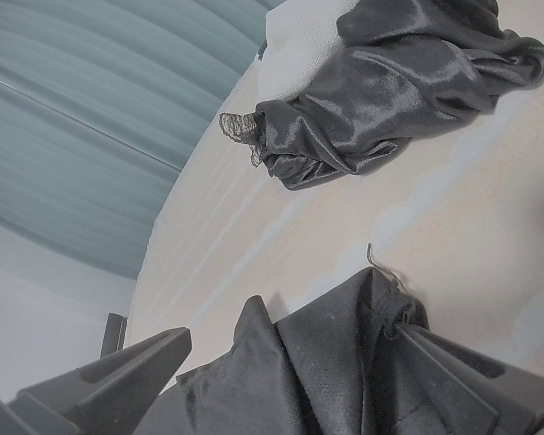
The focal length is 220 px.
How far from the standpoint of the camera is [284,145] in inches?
6.50

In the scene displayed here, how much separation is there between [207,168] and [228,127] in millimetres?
410

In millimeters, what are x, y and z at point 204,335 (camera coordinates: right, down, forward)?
(-80, 136, 231)

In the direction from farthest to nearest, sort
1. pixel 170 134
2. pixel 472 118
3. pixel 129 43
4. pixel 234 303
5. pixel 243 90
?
pixel 170 134, pixel 129 43, pixel 243 90, pixel 234 303, pixel 472 118

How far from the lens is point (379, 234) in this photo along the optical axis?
0.111 m

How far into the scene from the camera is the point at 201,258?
1.079ft

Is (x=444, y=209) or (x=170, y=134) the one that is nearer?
(x=444, y=209)

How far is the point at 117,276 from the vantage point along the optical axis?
2142 mm

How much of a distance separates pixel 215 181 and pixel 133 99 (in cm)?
122.8

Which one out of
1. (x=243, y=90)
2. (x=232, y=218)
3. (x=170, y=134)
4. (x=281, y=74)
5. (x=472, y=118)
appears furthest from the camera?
(x=170, y=134)

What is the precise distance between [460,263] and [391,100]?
0.089 m

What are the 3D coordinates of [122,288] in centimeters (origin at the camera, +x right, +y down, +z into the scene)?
(-166.8, 77.7, 210.7)

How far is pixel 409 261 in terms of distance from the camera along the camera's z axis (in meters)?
0.092

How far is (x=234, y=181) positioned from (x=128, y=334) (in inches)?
37.41

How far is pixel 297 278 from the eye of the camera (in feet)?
0.492

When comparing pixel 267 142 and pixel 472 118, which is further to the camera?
pixel 267 142

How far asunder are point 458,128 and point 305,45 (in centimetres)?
12.6

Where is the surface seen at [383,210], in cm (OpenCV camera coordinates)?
(6.3, -0.4, 11.5)

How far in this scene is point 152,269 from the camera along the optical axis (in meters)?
0.769

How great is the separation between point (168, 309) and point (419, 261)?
1.450ft

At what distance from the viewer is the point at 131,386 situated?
51 mm

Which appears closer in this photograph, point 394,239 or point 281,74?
point 394,239

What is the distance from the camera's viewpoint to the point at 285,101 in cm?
18.4
